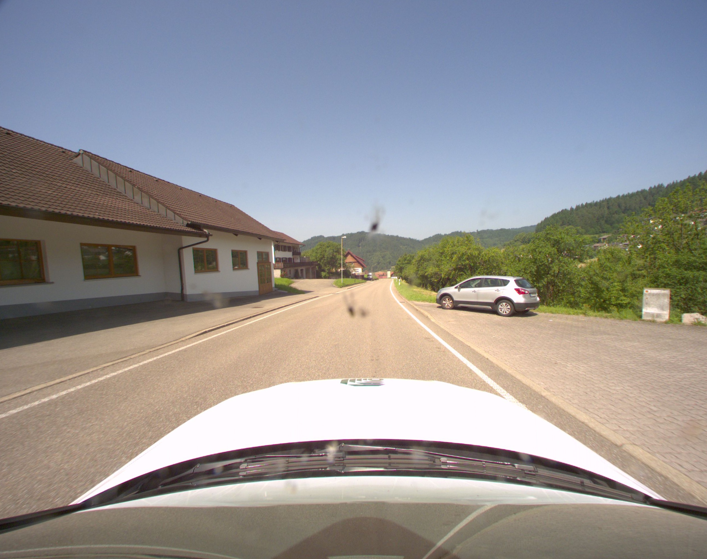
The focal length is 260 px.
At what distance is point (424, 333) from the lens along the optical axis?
7327mm

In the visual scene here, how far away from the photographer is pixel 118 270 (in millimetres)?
12824

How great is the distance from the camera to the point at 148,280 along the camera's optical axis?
13672mm

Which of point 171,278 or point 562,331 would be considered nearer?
point 562,331

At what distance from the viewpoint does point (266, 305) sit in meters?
15.5

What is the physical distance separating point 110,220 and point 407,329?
10.7 m

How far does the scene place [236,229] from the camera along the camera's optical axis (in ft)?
58.8

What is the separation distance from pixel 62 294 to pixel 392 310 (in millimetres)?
13032

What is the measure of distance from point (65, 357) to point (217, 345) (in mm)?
2743

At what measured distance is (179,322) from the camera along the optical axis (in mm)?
9361

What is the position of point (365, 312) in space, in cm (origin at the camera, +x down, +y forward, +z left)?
(154, 1193, -33)

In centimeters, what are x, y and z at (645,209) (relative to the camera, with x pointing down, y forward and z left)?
(-641, 2515, -2733)

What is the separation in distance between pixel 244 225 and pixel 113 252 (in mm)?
9692

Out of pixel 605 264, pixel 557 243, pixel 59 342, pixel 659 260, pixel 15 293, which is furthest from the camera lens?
pixel 659 260

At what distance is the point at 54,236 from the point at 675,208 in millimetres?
37349

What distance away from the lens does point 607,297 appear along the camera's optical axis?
17.9 meters

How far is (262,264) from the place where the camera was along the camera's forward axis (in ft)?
79.0

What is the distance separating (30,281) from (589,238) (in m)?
27.0

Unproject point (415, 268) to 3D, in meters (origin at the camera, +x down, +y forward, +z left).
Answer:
(-1.34, 36.65, -7.84)

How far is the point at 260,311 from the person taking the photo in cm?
1227

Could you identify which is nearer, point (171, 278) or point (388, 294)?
point (171, 278)

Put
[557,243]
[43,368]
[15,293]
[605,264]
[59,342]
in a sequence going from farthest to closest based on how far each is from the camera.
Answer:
[557,243] → [605,264] → [15,293] → [59,342] → [43,368]

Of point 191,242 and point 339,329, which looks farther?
point 191,242
